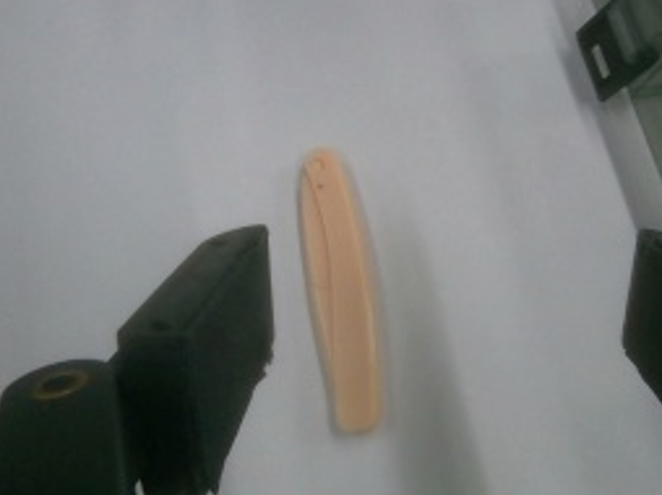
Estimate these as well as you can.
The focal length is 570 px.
- What depth would a depth sensor at the camera report for the flat peach-coloured strip seen at x=342, y=303? [inches] Roughly is fine. Leave out the unit.
= 6
- Please estimate the real-world length of the flat peach-coloured strip seen at x=342, y=303, taking its longest visible dimension. [inches] Roughly is fine. Leave out the unit.
= 3
